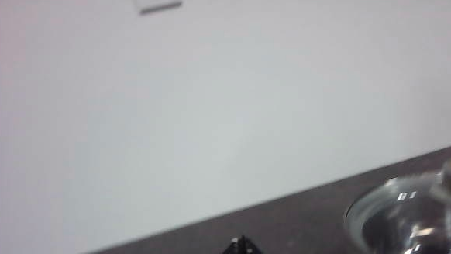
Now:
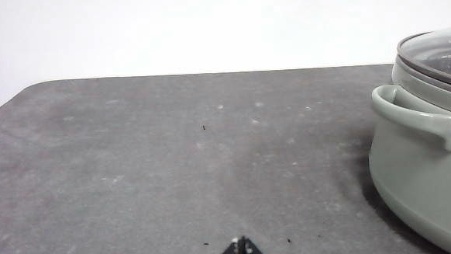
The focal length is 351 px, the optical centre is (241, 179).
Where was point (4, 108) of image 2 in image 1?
out of view
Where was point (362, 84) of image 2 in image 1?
[331, 205]
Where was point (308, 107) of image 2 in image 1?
[290, 242]
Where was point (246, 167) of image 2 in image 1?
out of view
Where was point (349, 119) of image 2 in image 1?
[328, 249]
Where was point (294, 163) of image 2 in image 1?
out of view
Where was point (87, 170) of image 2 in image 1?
out of view
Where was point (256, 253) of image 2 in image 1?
on the gripper
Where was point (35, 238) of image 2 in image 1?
out of view
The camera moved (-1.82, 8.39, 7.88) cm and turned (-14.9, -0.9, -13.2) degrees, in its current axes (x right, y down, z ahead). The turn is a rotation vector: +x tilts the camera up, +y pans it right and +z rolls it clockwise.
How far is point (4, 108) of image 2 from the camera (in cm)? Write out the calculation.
In image 1: out of view, so can't triangulate
Depth ~ 59.5 cm
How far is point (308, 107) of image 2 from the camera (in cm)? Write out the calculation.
In image 1: (290, 242)
Lens distortion: small
Without the rotation = (290, 242) rotated by (14.9, 0.9, 13.2) degrees = (290, 161)
Shift in y = 161 - 107 = 54 px
Pixels from centre = 161 - 179 = -18 px
Depth = (focal length * move down - pixels from centre * move ahead) / shift = (351 * 8.39 - (-18) * 7.88) / 54 = (2944.89 - (-141.84)) / 54 = 3086.73 / 54 = 57.2 cm
